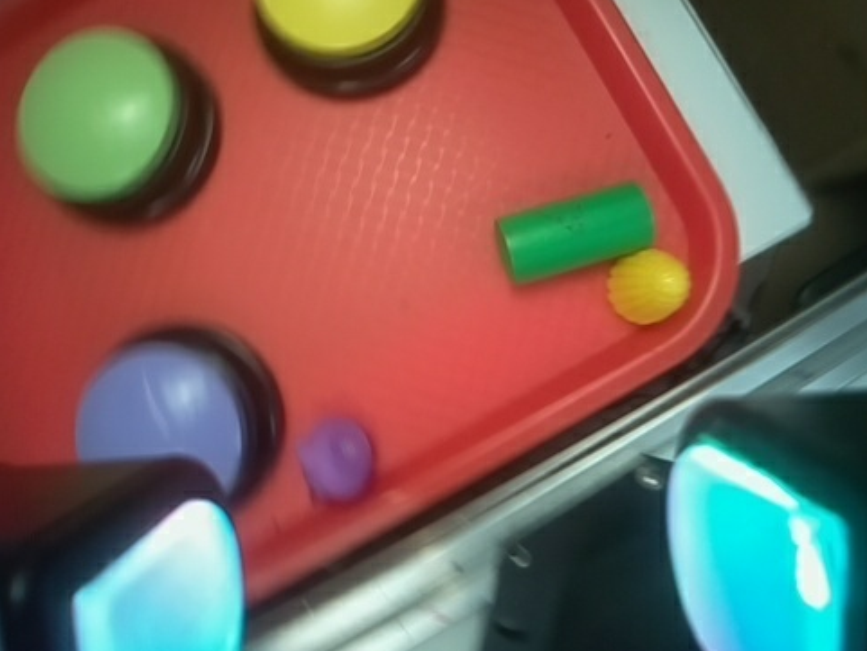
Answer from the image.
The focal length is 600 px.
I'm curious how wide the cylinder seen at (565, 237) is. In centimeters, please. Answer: 2.9 cm.
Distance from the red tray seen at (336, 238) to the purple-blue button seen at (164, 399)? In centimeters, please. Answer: 9.9 cm.
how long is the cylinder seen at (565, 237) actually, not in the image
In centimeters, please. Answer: 6.5 cm.
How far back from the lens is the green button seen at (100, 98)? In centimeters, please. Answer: 25.1 cm.
